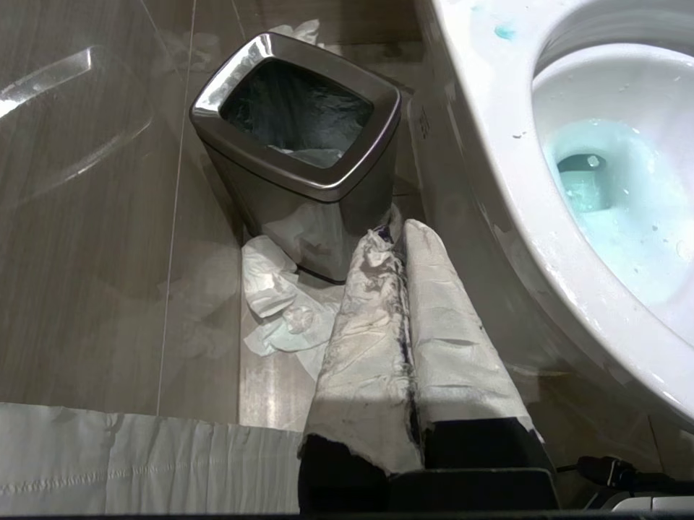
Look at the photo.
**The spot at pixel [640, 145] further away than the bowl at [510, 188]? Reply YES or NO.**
YES

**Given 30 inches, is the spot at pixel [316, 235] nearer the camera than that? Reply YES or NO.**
YES

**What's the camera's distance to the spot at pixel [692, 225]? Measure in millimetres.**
Somewhere near 473 millimetres.

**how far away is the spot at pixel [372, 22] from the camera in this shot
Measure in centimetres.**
Its depth is about 93.1 centimetres.

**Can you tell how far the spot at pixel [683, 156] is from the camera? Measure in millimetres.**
Close to 501 millimetres.

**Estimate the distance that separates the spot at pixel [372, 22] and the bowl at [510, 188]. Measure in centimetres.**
Roughly 74.3 centimetres.

